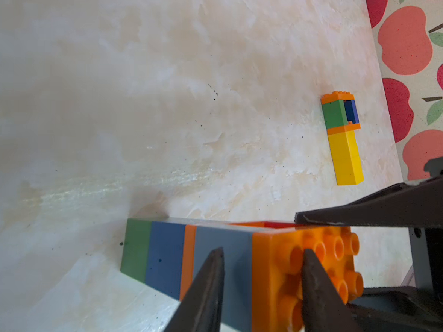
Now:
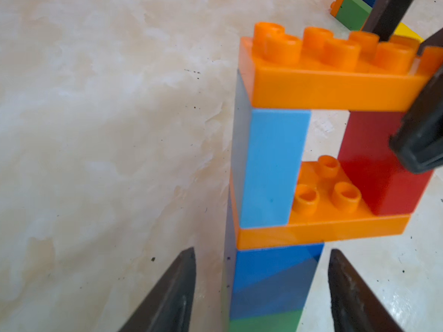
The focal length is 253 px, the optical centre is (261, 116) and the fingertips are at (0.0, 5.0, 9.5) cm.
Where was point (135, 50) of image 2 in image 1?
[179, 38]
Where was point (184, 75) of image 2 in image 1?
[206, 89]
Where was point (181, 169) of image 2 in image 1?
[169, 177]
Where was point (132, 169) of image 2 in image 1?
[133, 157]
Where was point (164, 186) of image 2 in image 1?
[151, 186]
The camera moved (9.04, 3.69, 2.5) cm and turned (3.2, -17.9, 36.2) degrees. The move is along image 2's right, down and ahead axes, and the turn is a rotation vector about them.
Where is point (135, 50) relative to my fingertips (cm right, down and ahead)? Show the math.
Same point in image 1: (179, 38)
Lens distortion: small
With the camera's turn undone = (179, 38) rotated by (-3.2, 17.9, -36.2) degrees = (233, 92)
Disparity in x = 233 - 135 = 98 px
Pixels from centre = 233 - 261 = -28 px
Depth = (focal length * move right - pixels from centre * move ahead) / disparity = (253 * 9.04 - (-28) * 2.5) / 98 = (2287.12 - (-70)) / 98 = 2357.12 / 98 = 24.1 cm
Right of the camera ≈ -12.1 cm
Down from the camera ≈ -5.9 cm
Offset = (right, down, depth) - fingertips = (-12.1, -5.9, 24.1) - (0.0, 5.0, 9.5) = (-12.1, -10.9, 14.6) cm
Between the fingers? no
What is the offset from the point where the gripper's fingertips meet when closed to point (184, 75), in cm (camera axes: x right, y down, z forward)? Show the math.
Same point in image 1: (206, 89)
Lens distortion: small
With the camera's turn undone = (206, 89) rotated by (-3.2, 17.9, -36.2) degrees = (280, 116)
Disparity in x = 280 - 184 = 96 px
Pixels from centre = 280 - 261 = 19 px
Depth = (focal length * move right - pixels from centre * move ahead) / disparity = (253 * 9.04 - 19 * 2.5) / 96 = (2287.12 - 47.5) / 96 = 2239.62 / 96 = 23.3 cm
Right of the camera ≈ -7.1 cm
Down from the camera ≈ -3.6 cm
Offset = (right, down, depth) - fingertips = (-7.1, -3.6, 23.3) - (0.0, 5.0, 9.5) = (-7.1, -8.6, 13.8) cm
Between the fingers? no
